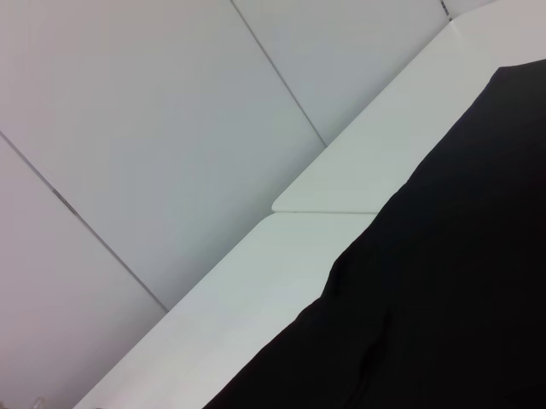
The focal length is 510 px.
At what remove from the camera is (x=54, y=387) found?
2.432 feet

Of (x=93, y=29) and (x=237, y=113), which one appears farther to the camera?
(x=237, y=113)

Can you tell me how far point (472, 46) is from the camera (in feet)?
2.84

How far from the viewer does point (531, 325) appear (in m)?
0.35

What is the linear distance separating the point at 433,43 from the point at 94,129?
25.68 inches

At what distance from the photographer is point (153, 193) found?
2.597 feet

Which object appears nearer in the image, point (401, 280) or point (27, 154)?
point (401, 280)

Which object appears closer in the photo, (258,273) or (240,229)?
(258,273)

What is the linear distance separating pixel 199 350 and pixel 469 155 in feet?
1.25

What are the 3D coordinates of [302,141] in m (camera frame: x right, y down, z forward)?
(0.043, -0.114, 0.913)

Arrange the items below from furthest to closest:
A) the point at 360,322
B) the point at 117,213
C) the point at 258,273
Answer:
the point at 117,213 > the point at 258,273 > the point at 360,322

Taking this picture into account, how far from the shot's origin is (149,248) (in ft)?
2.61

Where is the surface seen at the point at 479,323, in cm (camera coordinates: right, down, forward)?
(14.5, 8.4, 37.5)

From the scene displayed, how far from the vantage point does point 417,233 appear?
51.2 centimetres

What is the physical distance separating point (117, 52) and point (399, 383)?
60.3cm

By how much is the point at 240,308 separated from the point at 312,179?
275mm

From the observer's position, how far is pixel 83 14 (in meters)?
0.72

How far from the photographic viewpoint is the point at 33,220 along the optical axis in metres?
0.72

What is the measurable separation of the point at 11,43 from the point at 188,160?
28.5cm

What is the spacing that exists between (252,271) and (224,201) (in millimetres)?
193

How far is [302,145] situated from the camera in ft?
3.00

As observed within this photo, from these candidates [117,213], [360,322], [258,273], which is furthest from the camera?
[117,213]

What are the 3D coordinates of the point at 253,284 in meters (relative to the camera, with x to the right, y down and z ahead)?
(-0.031, 0.099, 0.657)
